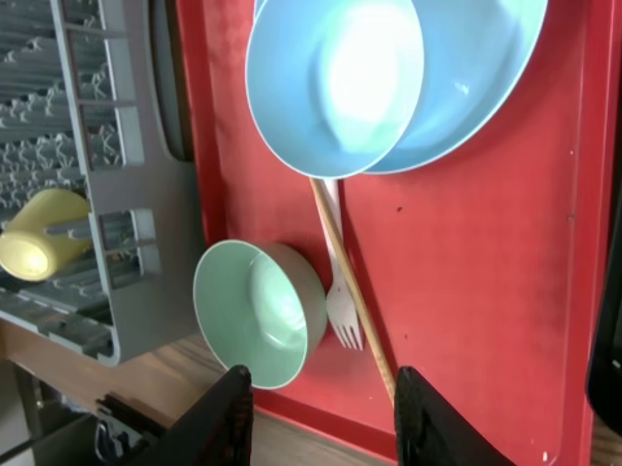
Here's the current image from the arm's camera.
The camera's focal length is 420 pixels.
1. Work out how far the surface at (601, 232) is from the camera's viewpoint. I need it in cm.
20.1
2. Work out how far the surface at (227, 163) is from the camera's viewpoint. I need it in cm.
36.6
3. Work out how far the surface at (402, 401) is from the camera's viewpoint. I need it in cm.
8.5
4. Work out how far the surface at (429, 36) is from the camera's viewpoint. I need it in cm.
24.0
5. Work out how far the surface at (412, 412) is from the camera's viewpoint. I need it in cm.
7.6
